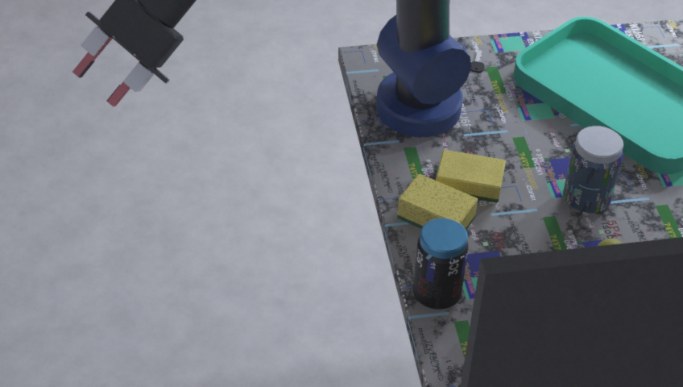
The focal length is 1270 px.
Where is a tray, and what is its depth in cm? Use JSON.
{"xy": [610, 88], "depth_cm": 198.8}
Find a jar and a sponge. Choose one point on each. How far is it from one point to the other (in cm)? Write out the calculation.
Jar: pixel (593, 169), depth ≈ 173.3 cm
Sponge: pixel (435, 203), depth ≈ 174.8 cm
Difference in the image plane ≈ 21.9 cm
Depth difference = 174.8 − 173.3 = 1.5 cm
Distance = √(difference in the image plane² + depth difference²) = √(21.9² + 1.5²) = 22.0 cm
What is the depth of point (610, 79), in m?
2.003
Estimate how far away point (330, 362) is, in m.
2.448
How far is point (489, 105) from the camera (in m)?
1.956
